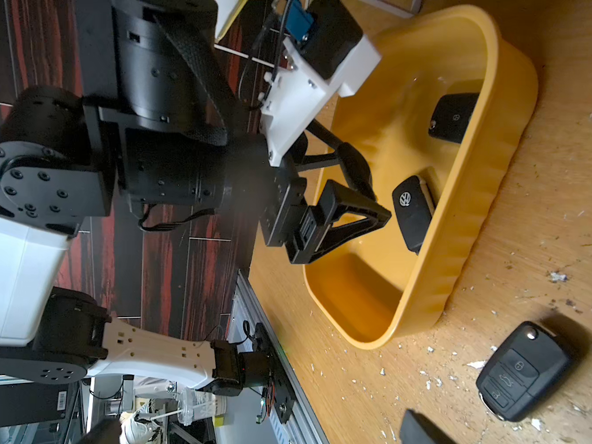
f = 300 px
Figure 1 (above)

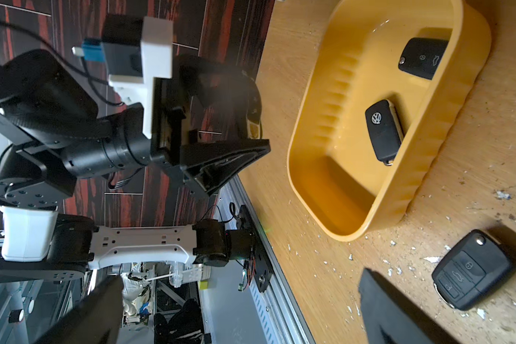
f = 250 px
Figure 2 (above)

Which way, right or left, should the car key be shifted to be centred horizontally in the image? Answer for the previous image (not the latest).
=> Left.
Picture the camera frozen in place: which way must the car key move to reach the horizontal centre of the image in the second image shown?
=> Left.
